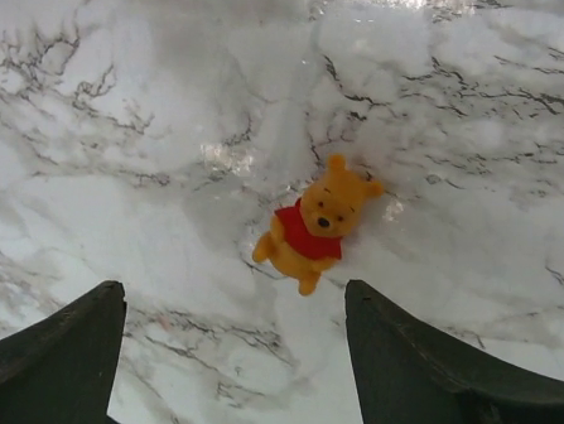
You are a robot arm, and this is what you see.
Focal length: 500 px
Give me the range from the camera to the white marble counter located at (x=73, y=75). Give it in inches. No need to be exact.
10 in
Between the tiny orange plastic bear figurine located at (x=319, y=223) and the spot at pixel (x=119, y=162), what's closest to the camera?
the tiny orange plastic bear figurine located at (x=319, y=223)
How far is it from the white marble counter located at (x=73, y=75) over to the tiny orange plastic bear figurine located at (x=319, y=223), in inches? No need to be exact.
6 in
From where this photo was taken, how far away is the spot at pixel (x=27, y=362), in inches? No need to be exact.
3 in
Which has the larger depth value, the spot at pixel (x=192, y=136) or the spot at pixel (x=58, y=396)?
the spot at pixel (x=192, y=136)
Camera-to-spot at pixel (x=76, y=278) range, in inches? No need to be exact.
11 in
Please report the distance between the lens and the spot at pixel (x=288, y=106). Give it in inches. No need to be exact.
8 in
